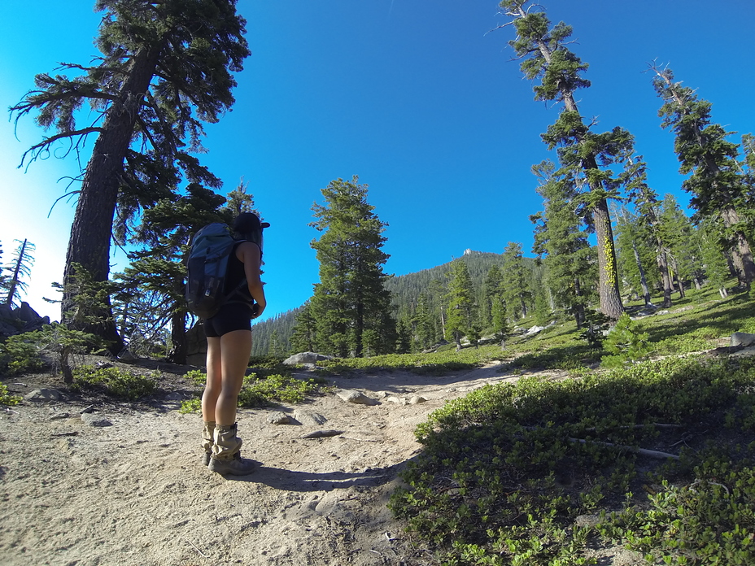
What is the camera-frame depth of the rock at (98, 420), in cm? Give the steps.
Edges: (80, 417), (112, 423)
True span across the line of sight ≈ 39.5 cm
Apparent span = √((112 - 80)² + (423 - 417)²) = 33 px
Focal length ≈ 340 px
Depth = focal length · true span / apparent span = 340 · 39.5 / 33 = 407.0 cm
